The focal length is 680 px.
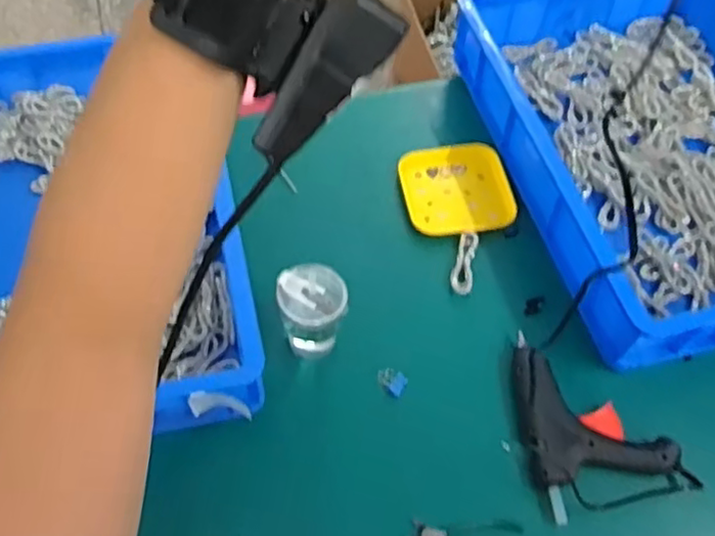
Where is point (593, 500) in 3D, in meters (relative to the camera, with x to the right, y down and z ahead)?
(0.235, 0.233, 0.704)

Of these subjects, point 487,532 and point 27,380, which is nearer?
point 27,380

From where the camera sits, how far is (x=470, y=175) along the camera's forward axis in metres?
0.93

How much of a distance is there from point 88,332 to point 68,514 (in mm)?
63

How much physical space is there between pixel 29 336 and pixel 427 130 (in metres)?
0.83

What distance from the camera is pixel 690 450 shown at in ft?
2.43

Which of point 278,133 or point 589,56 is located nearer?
point 278,133

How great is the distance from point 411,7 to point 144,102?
162.1 cm

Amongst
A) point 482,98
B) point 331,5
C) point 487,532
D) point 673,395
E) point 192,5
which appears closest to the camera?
point 192,5

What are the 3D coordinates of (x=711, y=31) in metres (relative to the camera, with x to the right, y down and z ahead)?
(0.491, -0.331, 1.008)

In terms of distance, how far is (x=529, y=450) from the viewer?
2.457 feet

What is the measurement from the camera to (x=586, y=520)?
2.296 ft

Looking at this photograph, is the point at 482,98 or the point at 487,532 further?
the point at 482,98

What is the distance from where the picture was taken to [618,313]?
2.529 feet

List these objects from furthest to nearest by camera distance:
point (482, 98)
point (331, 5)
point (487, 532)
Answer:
1. point (482, 98)
2. point (487, 532)
3. point (331, 5)

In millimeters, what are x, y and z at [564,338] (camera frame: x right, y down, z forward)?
(240, 83, 825)

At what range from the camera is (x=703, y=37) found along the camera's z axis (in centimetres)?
101.8

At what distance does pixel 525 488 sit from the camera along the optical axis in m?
0.73

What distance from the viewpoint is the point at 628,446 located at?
0.75 metres

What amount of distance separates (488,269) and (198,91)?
67.5cm

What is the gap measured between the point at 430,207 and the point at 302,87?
66.9 centimetres

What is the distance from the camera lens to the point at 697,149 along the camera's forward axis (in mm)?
919

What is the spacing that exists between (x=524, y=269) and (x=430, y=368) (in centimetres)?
17.2
